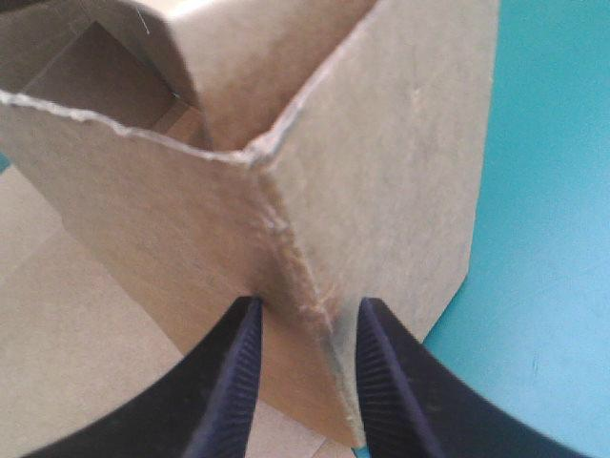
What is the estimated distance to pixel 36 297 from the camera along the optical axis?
34.2 centimetres

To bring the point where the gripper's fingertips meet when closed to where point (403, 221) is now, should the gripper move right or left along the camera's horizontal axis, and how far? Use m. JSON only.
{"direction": "right", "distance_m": 0.029}

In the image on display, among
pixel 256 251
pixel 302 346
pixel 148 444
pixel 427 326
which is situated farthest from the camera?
pixel 427 326

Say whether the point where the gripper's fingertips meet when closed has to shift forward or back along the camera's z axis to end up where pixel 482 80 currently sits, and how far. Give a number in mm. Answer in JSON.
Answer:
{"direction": "forward", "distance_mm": 26}

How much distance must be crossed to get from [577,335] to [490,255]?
2.16 inches

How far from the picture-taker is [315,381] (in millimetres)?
154

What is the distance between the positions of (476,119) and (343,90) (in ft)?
0.285

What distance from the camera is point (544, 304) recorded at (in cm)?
23.3

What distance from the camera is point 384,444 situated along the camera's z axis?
0.090m

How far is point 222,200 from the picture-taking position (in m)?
0.090

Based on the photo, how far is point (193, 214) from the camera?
104 millimetres

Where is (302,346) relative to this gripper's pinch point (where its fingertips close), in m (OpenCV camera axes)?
(-0.002, 0.008, 0.011)

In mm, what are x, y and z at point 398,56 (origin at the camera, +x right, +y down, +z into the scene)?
(20, -32, 101)

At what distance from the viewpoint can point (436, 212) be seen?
16.5 centimetres

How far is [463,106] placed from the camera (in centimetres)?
14.5

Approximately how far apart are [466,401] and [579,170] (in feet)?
0.758

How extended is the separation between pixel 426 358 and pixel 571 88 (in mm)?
266

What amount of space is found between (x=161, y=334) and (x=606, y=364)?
23.7 centimetres

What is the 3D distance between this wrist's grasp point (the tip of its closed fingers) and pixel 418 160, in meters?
0.056

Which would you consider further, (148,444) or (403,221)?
(403,221)

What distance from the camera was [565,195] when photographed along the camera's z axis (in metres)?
0.258

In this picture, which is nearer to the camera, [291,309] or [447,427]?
[447,427]

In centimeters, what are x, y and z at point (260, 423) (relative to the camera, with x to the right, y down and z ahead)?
(-2.2, 11.2, 24.5)

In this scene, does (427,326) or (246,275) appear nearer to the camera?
(246,275)

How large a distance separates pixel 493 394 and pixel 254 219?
0.181m

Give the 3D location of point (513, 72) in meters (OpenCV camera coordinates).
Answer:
(0.137, -0.088, 0.312)

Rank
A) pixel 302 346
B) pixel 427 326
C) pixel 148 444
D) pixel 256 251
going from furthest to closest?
pixel 427 326, pixel 302 346, pixel 256 251, pixel 148 444
